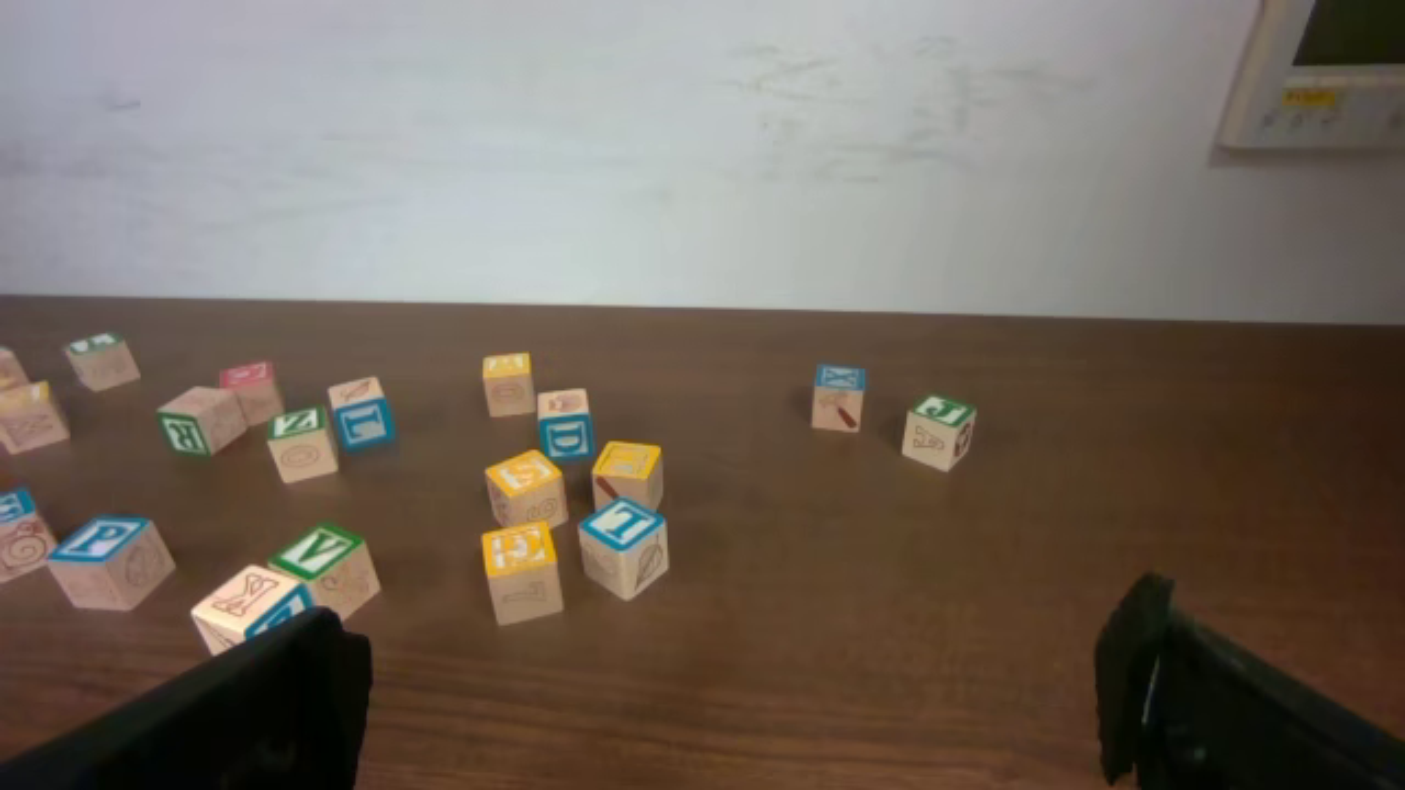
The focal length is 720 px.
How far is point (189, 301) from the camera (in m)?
0.663
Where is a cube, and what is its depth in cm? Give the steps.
Location: (110, 562)
Edges: (86, 527), (140, 602)
Size in the image = sqrt((140 - 86)**2 + (602 - 527)**2) = 92 px
Actual size ~ 4.3 cm
Depth = focal length * actual size / size in the image = 720 * 4.3 / 92 = 33.7 cm
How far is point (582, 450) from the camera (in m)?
0.426
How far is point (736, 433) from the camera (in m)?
0.453
